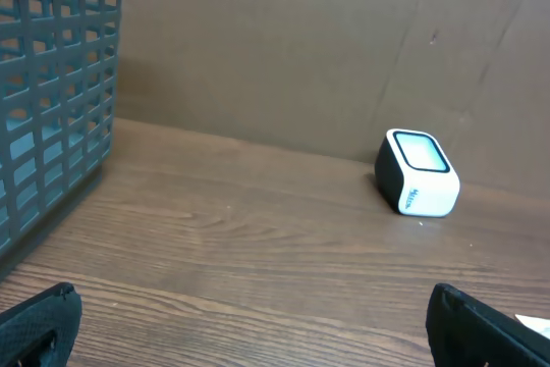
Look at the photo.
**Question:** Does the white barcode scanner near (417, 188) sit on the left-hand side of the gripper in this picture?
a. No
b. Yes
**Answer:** a

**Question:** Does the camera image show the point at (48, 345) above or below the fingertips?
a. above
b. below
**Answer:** b

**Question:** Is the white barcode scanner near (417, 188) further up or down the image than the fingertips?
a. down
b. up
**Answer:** b

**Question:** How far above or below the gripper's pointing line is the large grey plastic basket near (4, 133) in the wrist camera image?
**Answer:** up by 0.5 cm

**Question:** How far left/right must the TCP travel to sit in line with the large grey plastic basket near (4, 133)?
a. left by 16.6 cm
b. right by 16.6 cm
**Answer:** a

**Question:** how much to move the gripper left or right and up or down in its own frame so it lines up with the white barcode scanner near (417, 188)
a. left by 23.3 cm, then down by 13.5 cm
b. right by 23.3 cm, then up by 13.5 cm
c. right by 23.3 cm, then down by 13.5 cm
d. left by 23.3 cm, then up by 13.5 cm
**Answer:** c

